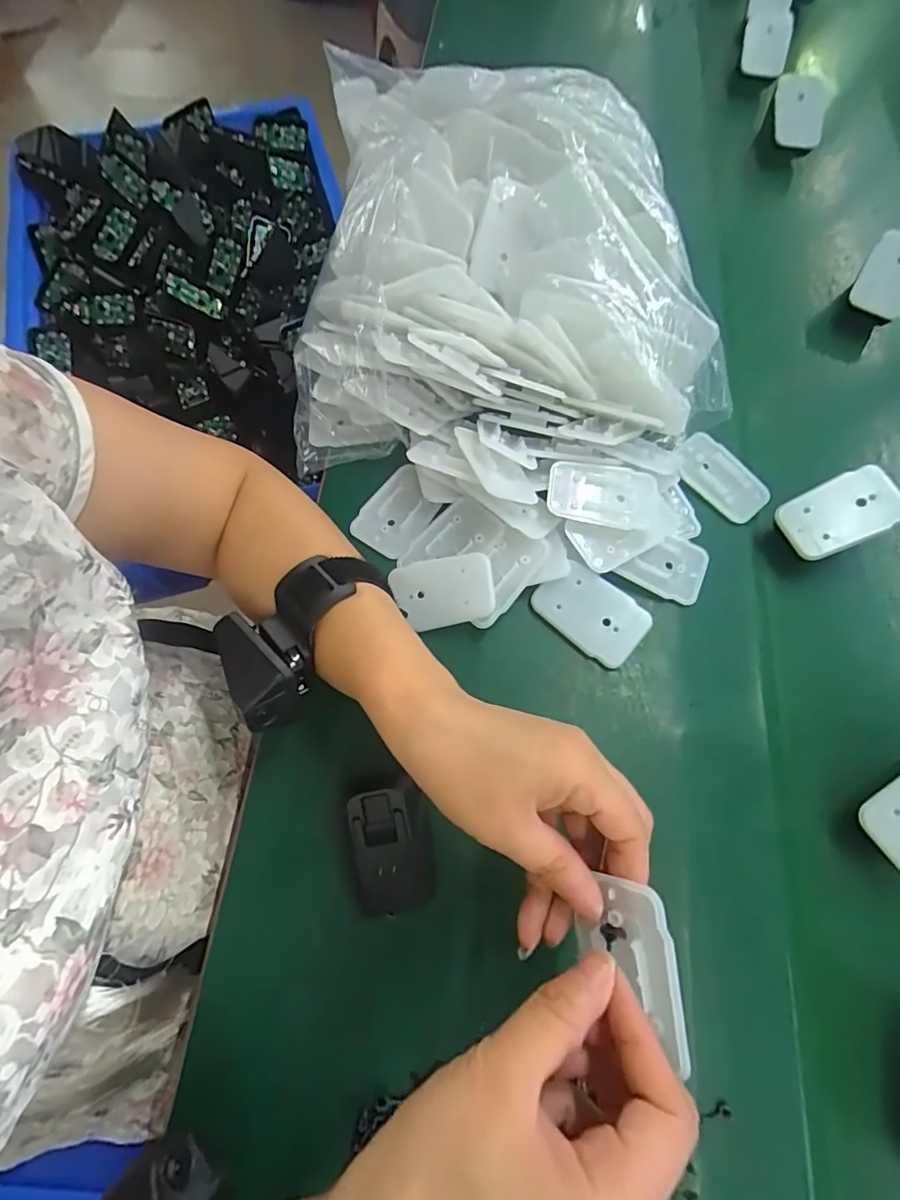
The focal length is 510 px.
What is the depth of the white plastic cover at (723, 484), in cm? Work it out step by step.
Edges: (681, 445), (759, 511)
True size ≈ 7.1 cm
Size in pixels = √((759 - 681)² + (511 - 445)²) = 102 px
Distance from the camera = focal length × true size / size in pixels = 510 × 7.1 / 102 = 35.5 cm
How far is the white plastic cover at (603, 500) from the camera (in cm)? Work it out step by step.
Edges: (547, 486), (658, 505)
True size ≈ 7.2 cm
Size in pixels = √((658 - 547)² + (505 - 486)²) = 113 px
Distance from the camera = focal length × true size / size in pixels = 510 × 7.2 / 113 = 32.5 cm
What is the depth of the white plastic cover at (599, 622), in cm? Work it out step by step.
Edges: (539, 585), (628, 658)
True size ≈ 7.2 cm
Size in pixels = √((628 - 539)² + (658 - 585)²) = 115 px
Distance from the camera = focal length × true size / size in pixels = 510 × 7.2 / 115 = 31.9 cm
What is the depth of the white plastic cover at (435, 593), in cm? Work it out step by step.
Edges: (394, 598), (492, 578)
True size ≈ 6.4 cm
Size in pixels = √((492 - 394)² + (598 - 578)²) = 100 px
Distance from the camera = focal length × true size / size in pixels = 510 × 6.4 / 100 = 32.6 cm
